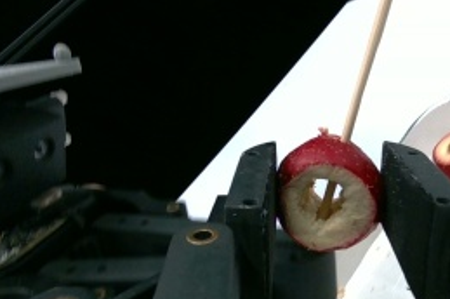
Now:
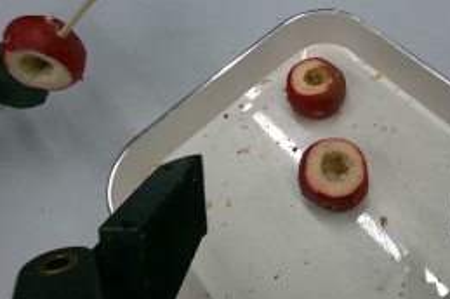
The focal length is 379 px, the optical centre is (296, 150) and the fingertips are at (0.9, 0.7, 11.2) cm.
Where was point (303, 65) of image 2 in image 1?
[442, 143]
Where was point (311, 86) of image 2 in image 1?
out of view
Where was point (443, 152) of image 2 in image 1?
out of view
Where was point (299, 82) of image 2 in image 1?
[445, 156]
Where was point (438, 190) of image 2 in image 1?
out of view
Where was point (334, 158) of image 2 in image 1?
out of view
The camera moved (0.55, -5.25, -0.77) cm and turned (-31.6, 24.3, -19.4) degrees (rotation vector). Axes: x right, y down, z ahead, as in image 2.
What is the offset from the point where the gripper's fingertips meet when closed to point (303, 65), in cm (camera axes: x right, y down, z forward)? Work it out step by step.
In image 1: (442, 143)
Lens distortion: small
With the camera's turn undone = (442, 143) rotated by (31.6, -24.3, 19.4) degrees = (314, -53)
Disparity in y = -53 - 65 = -118 px
Pixels from centre = -53 - 150 = -203 px
Depth = (focal length × move down - pixels from centre × move ahead) / disparity = (379 × (-5.25) - (-203) × (-0.77)) / (-118) = (-1989.75 - 156.31) / (-118) = -2146.06 / (-118) = 18.2 cm
Right of the camera = (x - centre x) × depth / focal length = (303 - 296) × 18.2 / 379 = 0.3 cm
Down from the camera = (y - centre y) × depth / focal length = (65 - 150) × 18.2 / 379 = -4.1 cm
Offset = (right, down, depth) - fingertips = (0.3, -4.1, 18.2) - (0.9, 0.7, 11.2) = (-0.6, -4.8, 7.0) cm
If I closed now, would that point be between the fingertips? no
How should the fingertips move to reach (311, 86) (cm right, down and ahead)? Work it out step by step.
In image 1: out of view, so can't triangulate
Depth by eye ≈ 17.5 cm
Right of the camera = (x - centre x) × depth / focal length = (311 - 296) × 17.5 / 379 = 0.7 cm
Down from the camera = (y - centre y) × depth / focal length = (86 - 150) × 17.5 / 379 = -3.0 cm
Offset = (right, down, depth) - fingertips = (0.7, -3.0, 17.5) - (0.9, 0.7, 11.2) = (-0.2, -3.7, 6.3) cm
If I closed now, would that point be between the fingertips? no
